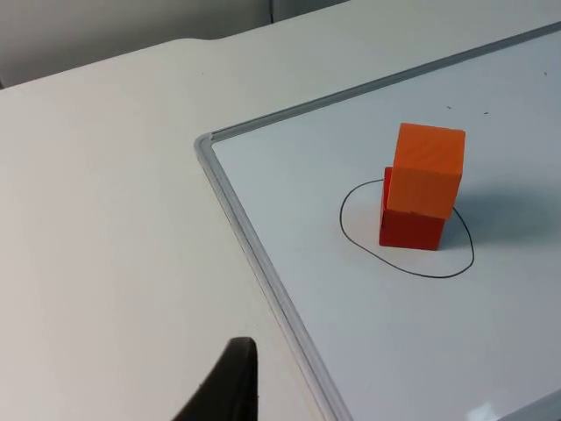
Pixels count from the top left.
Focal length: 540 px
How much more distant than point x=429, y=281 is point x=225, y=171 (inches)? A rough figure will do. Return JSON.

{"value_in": 4}

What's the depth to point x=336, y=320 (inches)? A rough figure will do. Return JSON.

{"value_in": 17}

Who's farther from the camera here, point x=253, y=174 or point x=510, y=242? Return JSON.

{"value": "point x=253, y=174"}

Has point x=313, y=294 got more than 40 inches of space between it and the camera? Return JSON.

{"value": false}

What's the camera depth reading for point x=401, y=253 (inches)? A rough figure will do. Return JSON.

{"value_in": 18}

